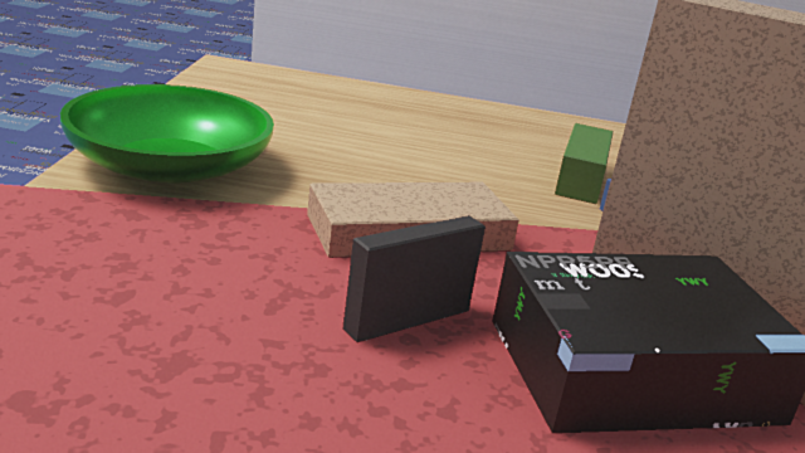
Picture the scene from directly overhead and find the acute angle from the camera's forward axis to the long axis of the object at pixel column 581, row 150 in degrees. 13 deg
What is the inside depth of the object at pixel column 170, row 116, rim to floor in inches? 0.9 in
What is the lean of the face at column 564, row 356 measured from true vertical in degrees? 0 deg
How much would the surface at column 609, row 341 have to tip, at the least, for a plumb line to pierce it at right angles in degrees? 0 deg
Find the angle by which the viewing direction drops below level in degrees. 26 deg
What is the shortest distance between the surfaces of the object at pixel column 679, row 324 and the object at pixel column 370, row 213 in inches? 2.4 in
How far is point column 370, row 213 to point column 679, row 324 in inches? 5.9 in
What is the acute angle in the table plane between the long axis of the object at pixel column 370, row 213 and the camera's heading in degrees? 68 deg
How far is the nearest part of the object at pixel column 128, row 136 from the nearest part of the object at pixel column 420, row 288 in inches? 4.8 in
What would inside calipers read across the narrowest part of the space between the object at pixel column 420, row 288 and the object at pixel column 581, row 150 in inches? 5.9 in
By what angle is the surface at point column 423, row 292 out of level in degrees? 90 deg
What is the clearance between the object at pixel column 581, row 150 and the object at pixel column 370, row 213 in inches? 2.4 in
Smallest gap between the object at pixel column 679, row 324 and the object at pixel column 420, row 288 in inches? 0.4 in
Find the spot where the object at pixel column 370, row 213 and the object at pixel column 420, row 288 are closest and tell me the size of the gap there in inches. 1.6 in
